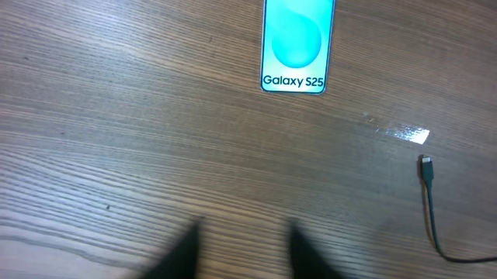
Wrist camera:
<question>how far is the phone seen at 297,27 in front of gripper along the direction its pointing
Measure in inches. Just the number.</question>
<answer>8.0</answer>
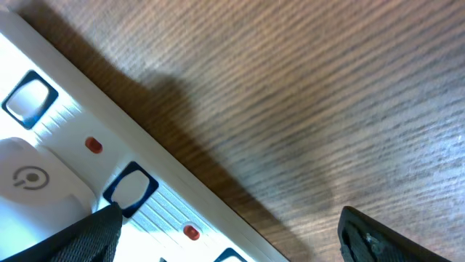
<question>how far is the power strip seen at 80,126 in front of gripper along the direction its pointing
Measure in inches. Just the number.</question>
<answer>0.6</answer>
